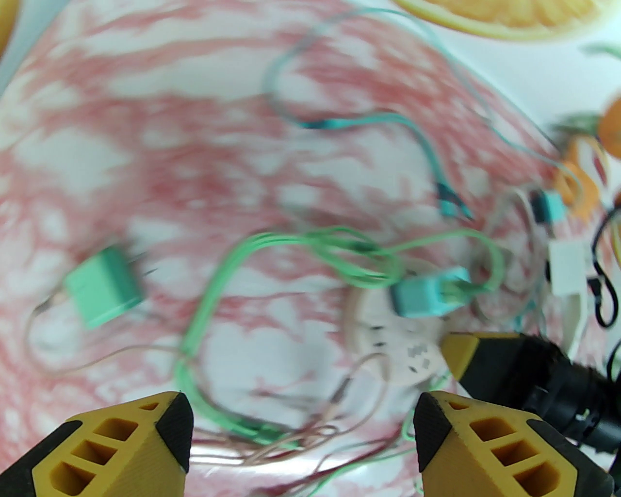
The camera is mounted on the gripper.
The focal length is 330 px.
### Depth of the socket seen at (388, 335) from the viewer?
0.229 meters from the camera.

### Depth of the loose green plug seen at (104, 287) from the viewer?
0.173 meters from the camera.

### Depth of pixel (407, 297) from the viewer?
0.211 meters from the camera.

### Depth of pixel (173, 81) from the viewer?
0.225 meters from the camera.

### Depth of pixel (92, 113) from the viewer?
0.201 meters from the camera.

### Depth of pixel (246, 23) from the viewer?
0.251 meters from the camera.

